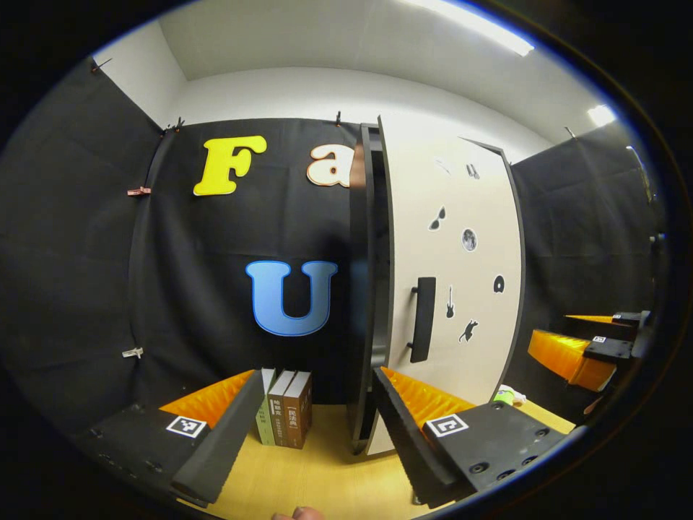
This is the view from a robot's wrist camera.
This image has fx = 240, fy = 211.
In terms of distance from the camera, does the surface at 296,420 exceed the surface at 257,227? no
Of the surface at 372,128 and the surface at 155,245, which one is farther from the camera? surface at 155,245
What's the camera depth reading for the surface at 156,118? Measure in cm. 69.7
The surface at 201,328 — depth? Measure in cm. 68.3
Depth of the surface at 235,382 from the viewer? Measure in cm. 11.3
